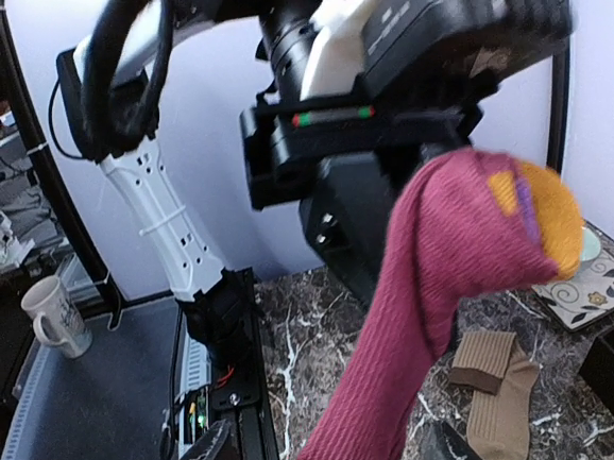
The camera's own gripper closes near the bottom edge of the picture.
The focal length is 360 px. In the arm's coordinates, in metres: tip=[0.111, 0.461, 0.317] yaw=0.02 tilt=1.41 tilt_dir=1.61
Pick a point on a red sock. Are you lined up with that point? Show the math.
Red sock: at (461, 227)
Spot straight below the gripper: (331, 440)
Offset right in the image ≈ 0.041 m
Offset up in the image ≈ 0.030 m
Image right, in the arm's axes = (cos(yaw), sin(yaw)) = (cos(0.02), sin(0.02)) = (1.000, 0.020)
Image up, in the arm's axes = (-sin(yaw), cos(yaw)) = (-0.020, 1.000)
Move = offset right × image right + offset up × image up = 0.041 × (1.000, 0.020) + 0.030 × (-0.020, 1.000) = (0.040, 0.031) m
Goal = tip + move = (0.111, 0.461) + (0.040, 0.031) = (0.151, 0.492) m
Distance to move = √(0.040² + 0.031²) = 0.051 m
Lined up (within 0.02 m)? 0.051 ≥ 0.02, so no
